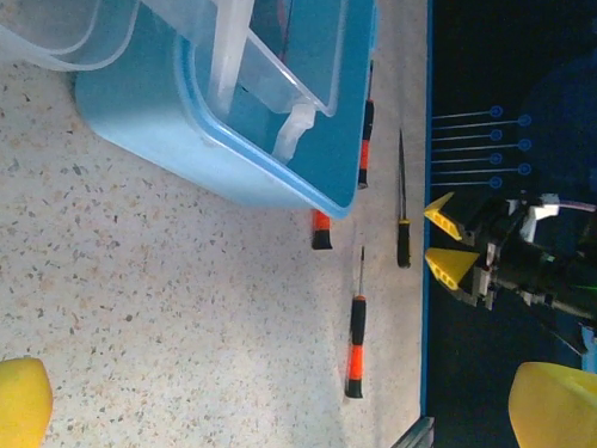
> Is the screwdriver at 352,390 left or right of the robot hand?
right
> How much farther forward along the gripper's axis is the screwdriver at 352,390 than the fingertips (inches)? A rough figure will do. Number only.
10
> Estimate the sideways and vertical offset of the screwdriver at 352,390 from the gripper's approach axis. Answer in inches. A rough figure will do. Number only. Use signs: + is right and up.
[3, -11]
